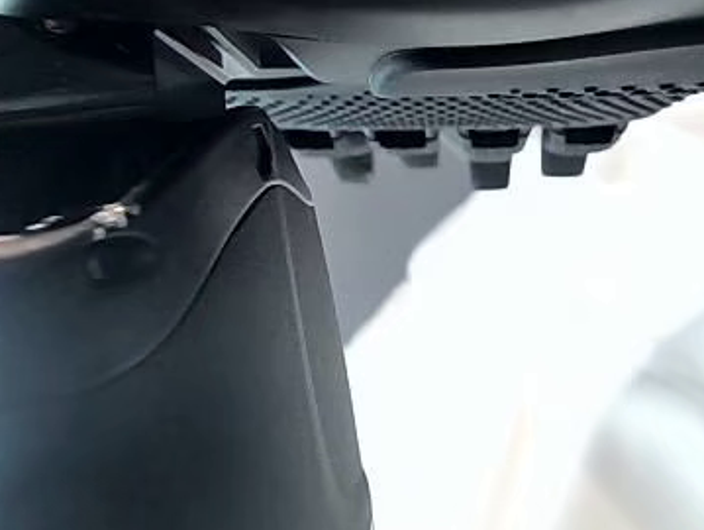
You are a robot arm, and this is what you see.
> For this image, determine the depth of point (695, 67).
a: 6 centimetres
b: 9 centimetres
a
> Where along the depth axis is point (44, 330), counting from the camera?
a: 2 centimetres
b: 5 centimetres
b
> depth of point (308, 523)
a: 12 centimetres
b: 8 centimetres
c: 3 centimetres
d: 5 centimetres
b
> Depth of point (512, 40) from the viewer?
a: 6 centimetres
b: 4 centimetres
a
